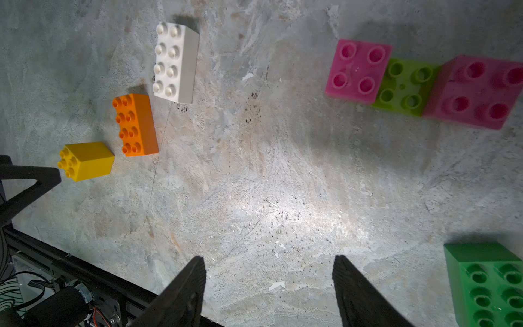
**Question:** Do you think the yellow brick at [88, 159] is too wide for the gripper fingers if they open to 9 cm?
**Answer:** No.

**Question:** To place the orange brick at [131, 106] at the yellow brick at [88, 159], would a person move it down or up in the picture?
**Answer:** Down.

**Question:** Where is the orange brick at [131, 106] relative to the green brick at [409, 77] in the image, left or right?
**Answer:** Left.

